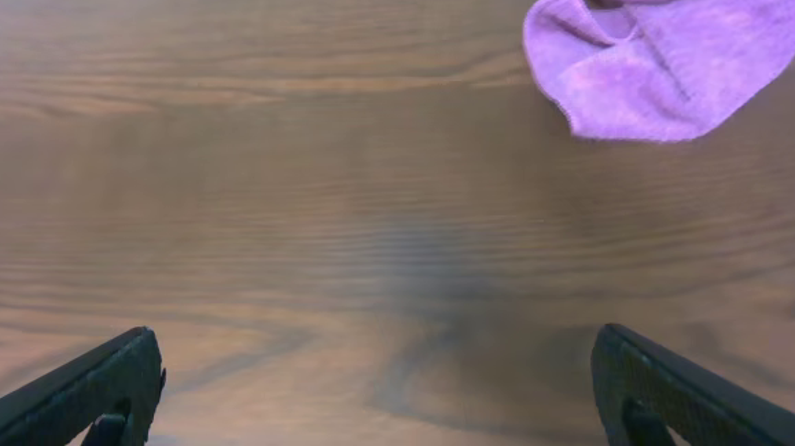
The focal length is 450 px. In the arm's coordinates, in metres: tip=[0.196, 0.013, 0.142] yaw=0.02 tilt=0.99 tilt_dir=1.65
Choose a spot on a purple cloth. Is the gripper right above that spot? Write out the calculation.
Purple cloth: pixel (652, 62)
Where the gripper would land: (397, 428)
Offset right in the image ≈ 0.179 m
Offset up in the image ≈ 0.217 m
Image right, in the arm's axes = (cos(yaw), sin(yaw)) = (cos(0.02), sin(0.02)) = (1.000, 0.020)
Image up, in the arm's axes = (-sin(yaw), cos(yaw)) = (-0.020, 1.000)
Move = offset right × image right + offset up × image up = 0.179 × (1.000, 0.020) + 0.217 × (-0.020, 1.000) = (0.175, 0.221) m
Target = tip + move = (0.196, 0.013) + (0.175, 0.221) = (0.371, 0.234) m
Length of the move = √(0.175² + 0.221²) = 0.282 m
Lined up (within 0.02 m)? 0.282 ≥ 0.02, so no
